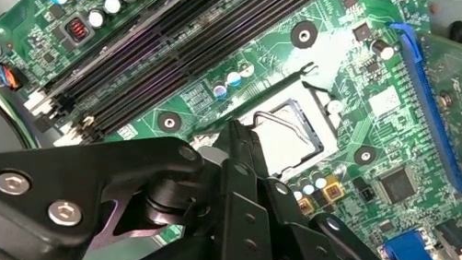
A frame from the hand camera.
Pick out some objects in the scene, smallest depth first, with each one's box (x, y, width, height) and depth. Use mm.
1. white plastic connector: [24, 90, 29, 26]; 143 mm
2. silver cylindrical capacitor: [87, 9, 19, 20]; 146 mm
3. black square chip: [49, 5, 16, 14]; 153 mm
4. silver cylindrical capacitor: [371, 39, 25, 21]; 161 mm
5. black square chip: [352, 23, 20, 18]; 162 mm
6. black square chip: [380, 167, 36, 37]; 205 mm

